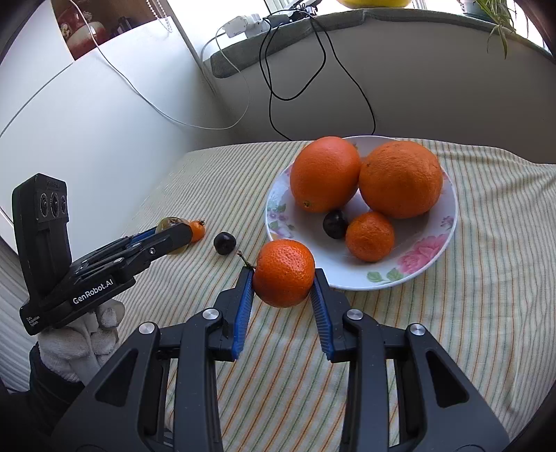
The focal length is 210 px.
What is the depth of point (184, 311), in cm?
19.8
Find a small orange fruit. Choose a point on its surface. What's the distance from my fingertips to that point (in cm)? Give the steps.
Where the fingertips would meet: at (281, 279), depth ≈ 12.9 cm
Small orange fruit: at (284, 273), depth ≈ 10.1 cm
Forward = object depth - fingertip depth = 10.1 - 12.9 = -2.8 cm
Right of the fingertips ≈ 0.1 cm
Down from the fingertips ≈ -1.1 cm
Total distance = √(forward² + right² + down²) = √((-2.8)² + 0.1² + (-1.1)²) = 3.0 cm
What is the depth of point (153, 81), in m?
0.380
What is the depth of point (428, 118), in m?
0.351
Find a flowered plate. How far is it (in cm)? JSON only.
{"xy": [423, 237], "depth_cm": 13.9}
